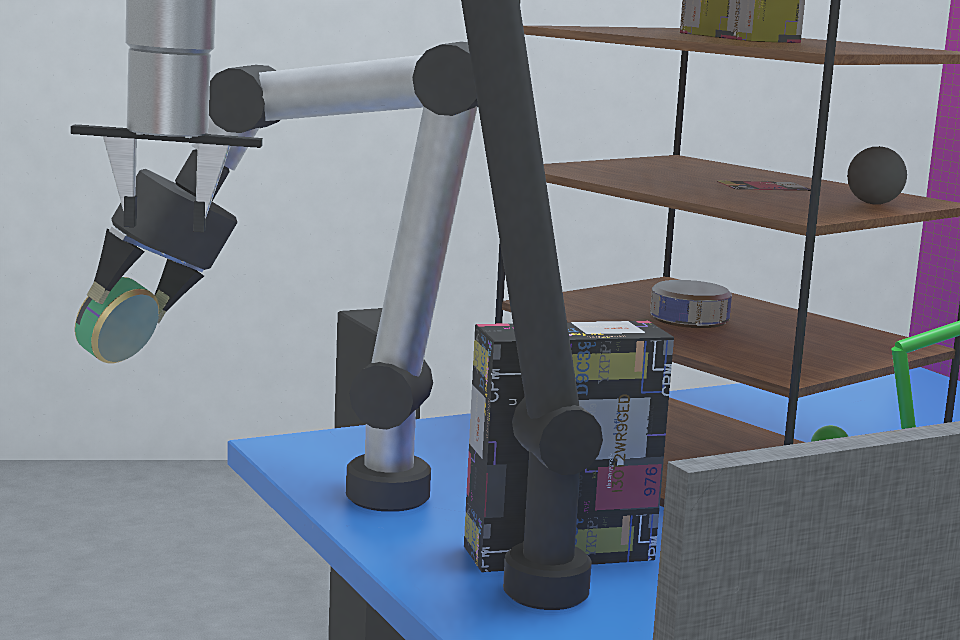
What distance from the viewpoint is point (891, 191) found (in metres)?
1.396

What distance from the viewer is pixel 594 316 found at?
5.071 feet

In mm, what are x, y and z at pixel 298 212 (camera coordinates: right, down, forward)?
(-512, -303, 4081)

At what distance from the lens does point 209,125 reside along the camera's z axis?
1.434m

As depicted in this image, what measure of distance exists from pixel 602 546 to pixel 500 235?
324 millimetres

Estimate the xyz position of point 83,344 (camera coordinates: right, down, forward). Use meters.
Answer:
(-0.395, 0.024, 1.441)

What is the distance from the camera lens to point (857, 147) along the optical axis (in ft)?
14.025

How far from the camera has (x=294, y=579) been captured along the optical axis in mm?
3437

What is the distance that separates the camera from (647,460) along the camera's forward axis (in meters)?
1.285

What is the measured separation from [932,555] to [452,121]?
1.958ft

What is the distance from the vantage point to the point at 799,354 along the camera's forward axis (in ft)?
4.246

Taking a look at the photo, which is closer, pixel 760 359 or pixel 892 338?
pixel 760 359

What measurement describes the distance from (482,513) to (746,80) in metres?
3.138

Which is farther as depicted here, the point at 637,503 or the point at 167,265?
the point at 167,265

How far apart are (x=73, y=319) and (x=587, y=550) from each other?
3.043 meters

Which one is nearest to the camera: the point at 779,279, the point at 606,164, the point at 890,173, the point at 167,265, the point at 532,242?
the point at 532,242

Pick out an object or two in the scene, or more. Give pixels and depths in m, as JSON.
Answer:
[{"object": "box", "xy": [623, 466], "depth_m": 1.279}, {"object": "ball", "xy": [877, 175], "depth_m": 1.389}]

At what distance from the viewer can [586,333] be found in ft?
4.123
